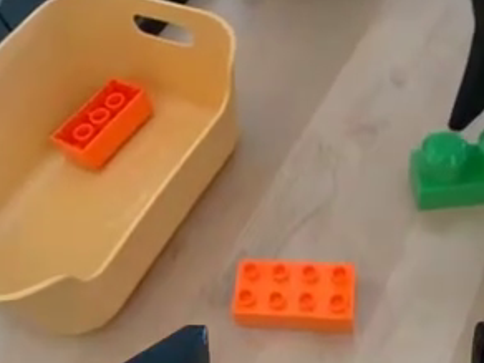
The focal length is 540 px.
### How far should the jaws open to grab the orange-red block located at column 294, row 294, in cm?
3.5

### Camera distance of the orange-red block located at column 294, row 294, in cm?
28.3

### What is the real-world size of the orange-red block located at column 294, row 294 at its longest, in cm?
6.3

